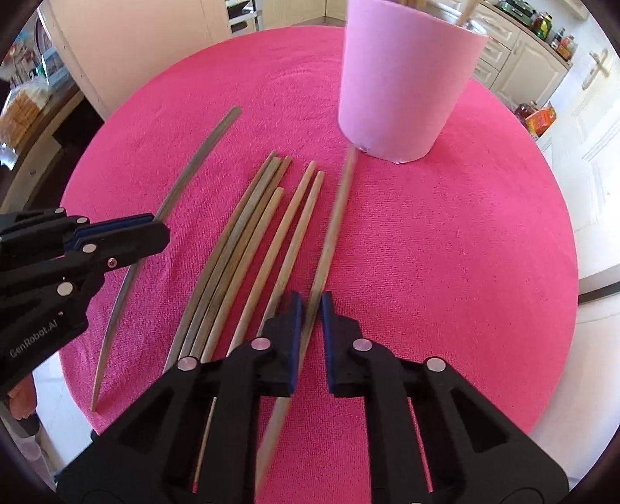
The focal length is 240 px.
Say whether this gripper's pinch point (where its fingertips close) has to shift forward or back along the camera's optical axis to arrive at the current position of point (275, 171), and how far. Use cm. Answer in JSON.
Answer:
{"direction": "forward", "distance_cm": 2.8}

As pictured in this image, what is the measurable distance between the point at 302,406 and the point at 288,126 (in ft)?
0.63

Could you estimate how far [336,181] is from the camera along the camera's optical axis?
15.6 cm

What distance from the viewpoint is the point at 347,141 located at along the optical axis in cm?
16.9

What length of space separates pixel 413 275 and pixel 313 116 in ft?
0.47

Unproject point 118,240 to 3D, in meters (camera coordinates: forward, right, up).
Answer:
(0.087, -0.093, -0.001)

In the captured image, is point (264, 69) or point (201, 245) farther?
point (264, 69)

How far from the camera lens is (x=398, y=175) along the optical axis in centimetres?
15.8

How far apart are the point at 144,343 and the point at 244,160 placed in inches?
5.78

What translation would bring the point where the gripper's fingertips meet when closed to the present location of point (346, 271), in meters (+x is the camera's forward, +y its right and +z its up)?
(0.007, 0.019, 0.018)

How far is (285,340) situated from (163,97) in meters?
0.28

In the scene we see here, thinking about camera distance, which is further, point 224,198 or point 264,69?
point 264,69

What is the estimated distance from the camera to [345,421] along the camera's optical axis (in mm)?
106

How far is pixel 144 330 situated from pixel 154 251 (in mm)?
61

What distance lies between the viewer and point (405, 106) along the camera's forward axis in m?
0.12

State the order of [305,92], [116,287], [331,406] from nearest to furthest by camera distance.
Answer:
1. [331,406]
2. [116,287]
3. [305,92]

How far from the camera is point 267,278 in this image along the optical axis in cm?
13.5

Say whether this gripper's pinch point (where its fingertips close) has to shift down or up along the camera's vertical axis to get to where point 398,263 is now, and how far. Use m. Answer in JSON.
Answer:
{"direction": "up", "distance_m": 0.022}

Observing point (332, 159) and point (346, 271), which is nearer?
point (346, 271)

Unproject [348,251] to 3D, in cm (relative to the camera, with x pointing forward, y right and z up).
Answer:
(14.0, 2.2, -0.7)

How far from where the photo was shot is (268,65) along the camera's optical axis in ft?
0.69

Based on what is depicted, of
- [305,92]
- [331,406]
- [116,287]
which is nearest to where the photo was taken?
[331,406]

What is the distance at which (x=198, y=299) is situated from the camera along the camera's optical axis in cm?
12.8

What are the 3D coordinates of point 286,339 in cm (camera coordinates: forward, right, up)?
(8.8, -1.0, -3.9)

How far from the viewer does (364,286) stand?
0.13m

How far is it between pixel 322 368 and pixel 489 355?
0.381 ft

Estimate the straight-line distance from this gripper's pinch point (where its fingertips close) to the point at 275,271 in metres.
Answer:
0.03
